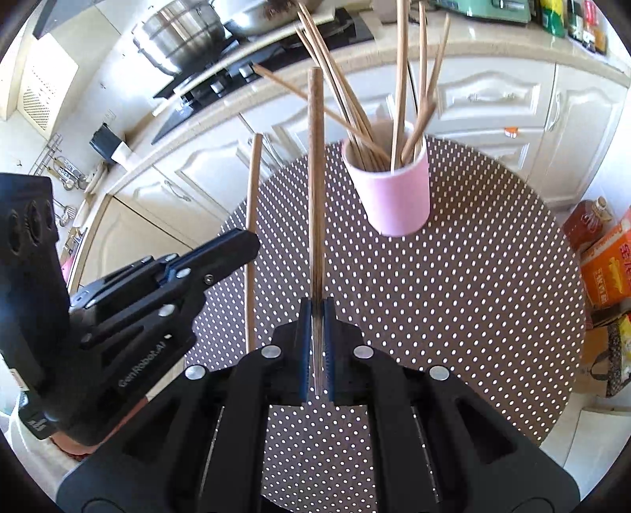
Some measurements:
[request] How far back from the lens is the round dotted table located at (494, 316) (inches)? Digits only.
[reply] 7.7
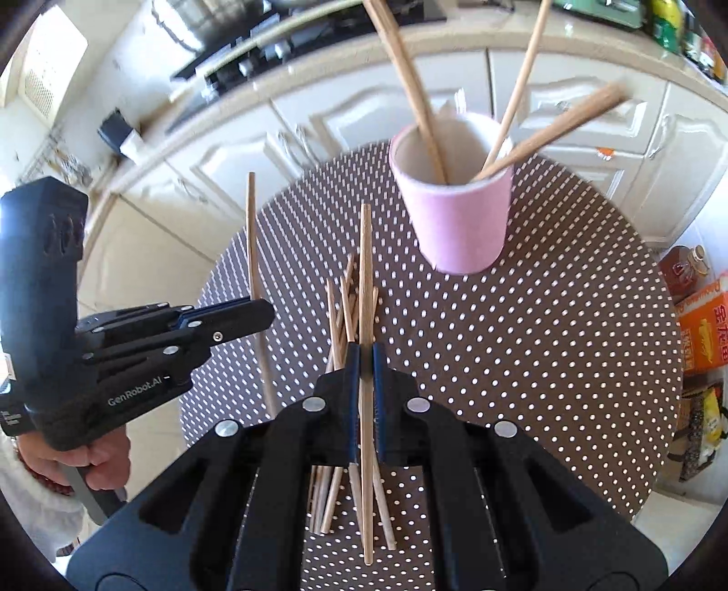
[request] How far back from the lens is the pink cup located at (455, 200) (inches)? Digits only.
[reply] 5.9
